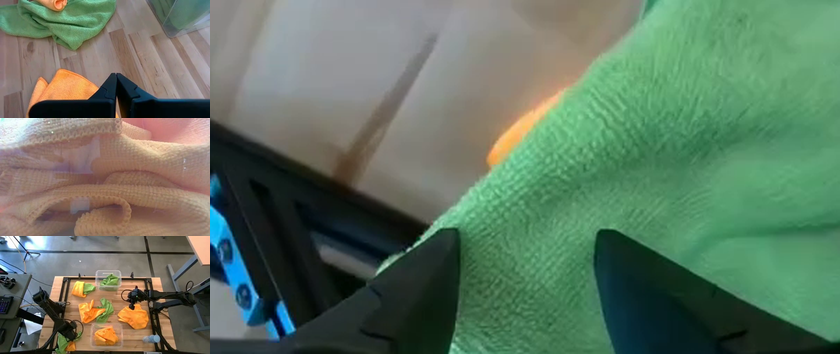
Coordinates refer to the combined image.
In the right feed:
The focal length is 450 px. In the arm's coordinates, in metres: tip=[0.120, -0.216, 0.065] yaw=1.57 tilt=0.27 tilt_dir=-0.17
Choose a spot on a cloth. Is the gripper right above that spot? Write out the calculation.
Cloth: pixel (530, 310)
Where the gripper would land: (533, 253)
Offset right in the image ~ -0.001 m
Offset up in the image ~ -0.011 m
Image right, in the arm's axes = (cos(yaw), sin(yaw)) = (cos(1.57), sin(1.57)) = (0.001, 1.000)
Image up, in the arm's axes = (-sin(yaw), cos(yaw)) = (-1.000, 0.001)
Move = offset right * image right + offset up * image up = -0.001 * (0.001, 1.000) + (-0.011) * (-1.000, 0.001) = (0.011, -0.001) m
Goal = tip + move = (0.120, -0.216) + (0.011, -0.001) = (0.131, -0.217) m
Distance to move = sqrt(0.011**2 + (-0.001)**2) = 0.011 m
Lined up (within 0.02 m)? 0.011 < 0.02, so yes
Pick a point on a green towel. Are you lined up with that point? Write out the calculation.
Green towel: pixel (741, 129)
Where the gripper would land: (533, 253)
Offset right in the image ~ 0.055 m
Offset up in the image ~ 0.020 m
Image right, in the arm's axes = (cos(yaw), sin(yaw)) = (cos(1.57), sin(1.57)) = (0.001, 1.000)
Image up, in the arm's axes = (-sin(yaw), cos(yaw)) = (-1.000, 0.001)
Move = offset right * image right + offset up * image up = 0.055 * (0.001, 1.000) + 0.020 * (-1.000, 0.001) = (-0.020, 0.055) m
Goal = tip + move = (0.120, -0.216) + (-0.020, 0.055) = (0.100, -0.161) m
Distance to move = sqrt((-0.020)**2 + 0.055**2) = 0.059 m
Lined up (within 0.02 m)? 0.059 >= 0.02, so no
